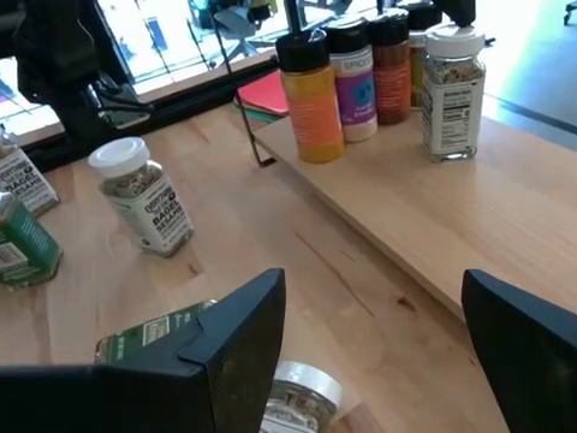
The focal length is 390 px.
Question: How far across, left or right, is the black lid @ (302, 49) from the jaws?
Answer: 4.2 centimeters left

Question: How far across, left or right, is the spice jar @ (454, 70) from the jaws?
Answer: 7.9 centimeters right

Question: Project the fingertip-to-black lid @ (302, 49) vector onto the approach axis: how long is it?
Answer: about 24.3 centimeters

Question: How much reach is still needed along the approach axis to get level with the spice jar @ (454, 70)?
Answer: about 23.3 centimeters

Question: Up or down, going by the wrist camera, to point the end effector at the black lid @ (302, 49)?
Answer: up

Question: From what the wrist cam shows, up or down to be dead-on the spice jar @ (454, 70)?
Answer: up

